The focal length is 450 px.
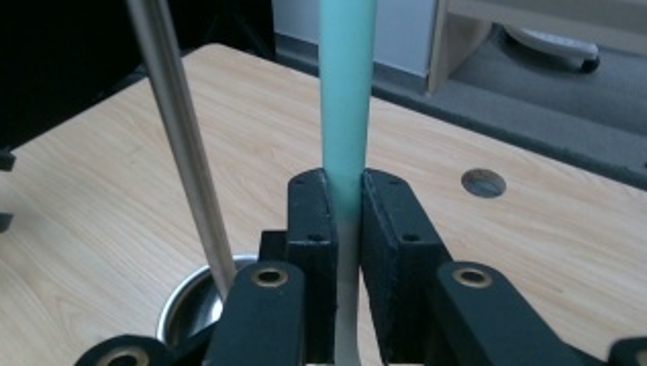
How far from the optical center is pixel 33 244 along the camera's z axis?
475mm

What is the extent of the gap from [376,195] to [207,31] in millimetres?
1810

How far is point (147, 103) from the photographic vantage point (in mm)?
670

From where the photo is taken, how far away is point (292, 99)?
0.668 meters

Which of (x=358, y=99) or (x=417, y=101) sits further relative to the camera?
(x=417, y=101)

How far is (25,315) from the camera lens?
1.349 ft

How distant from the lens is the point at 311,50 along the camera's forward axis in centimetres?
190.0

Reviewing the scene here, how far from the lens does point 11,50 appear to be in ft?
4.288

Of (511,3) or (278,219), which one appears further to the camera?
(511,3)

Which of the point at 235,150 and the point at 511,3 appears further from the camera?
the point at 511,3

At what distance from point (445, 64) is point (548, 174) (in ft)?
4.343

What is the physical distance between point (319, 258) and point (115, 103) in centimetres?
69.2

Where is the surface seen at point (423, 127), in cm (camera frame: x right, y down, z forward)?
(13.4, -7.4, 60.3)

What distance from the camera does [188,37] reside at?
6.157ft

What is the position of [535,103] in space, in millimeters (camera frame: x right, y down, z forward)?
(793, -299, 1685)

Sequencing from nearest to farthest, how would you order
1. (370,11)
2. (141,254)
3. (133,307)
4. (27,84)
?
(370,11) → (133,307) → (141,254) → (27,84)

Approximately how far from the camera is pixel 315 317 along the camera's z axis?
0.080 metres

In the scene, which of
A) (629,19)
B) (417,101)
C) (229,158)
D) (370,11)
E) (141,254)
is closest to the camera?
(370,11)

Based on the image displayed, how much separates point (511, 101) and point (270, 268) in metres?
1.815

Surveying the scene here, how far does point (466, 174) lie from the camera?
21.09 inches

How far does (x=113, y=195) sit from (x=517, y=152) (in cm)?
50.0

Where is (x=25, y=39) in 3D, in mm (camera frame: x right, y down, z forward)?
(-928, -445, 1329)

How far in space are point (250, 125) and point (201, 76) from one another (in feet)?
0.561
